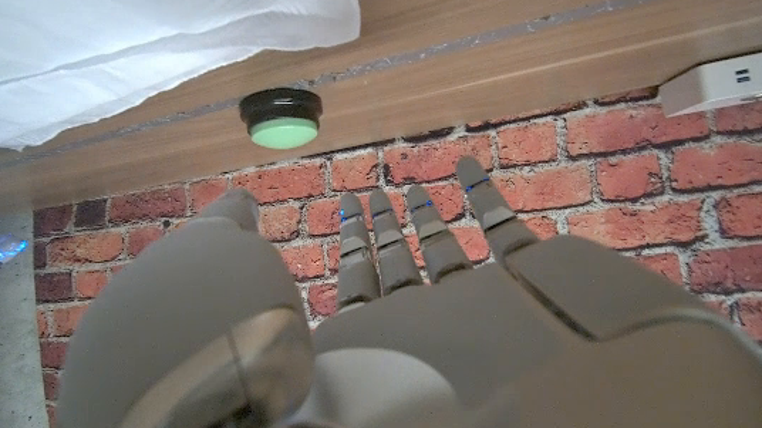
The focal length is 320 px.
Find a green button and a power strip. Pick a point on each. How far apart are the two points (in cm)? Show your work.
Green button: pixel (286, 131), depth ≈ 32.2 cm
Power strip: pixel (704, 87), depth ≈ 39.3 cm
Offset across the image ≈ 50.8 cm
Depth offset = 39.3 - 32.2 = 7.1 cm
Distance = sqrt(offset across the image^2 + depth offset^2) = sqrt(50.8^2 + 7.1^2) = 51.3 cm
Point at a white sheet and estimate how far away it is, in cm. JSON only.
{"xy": [58, 30], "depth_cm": 18.8}
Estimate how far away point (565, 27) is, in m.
0.27
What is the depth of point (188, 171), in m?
0.57
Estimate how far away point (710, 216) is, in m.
0.46
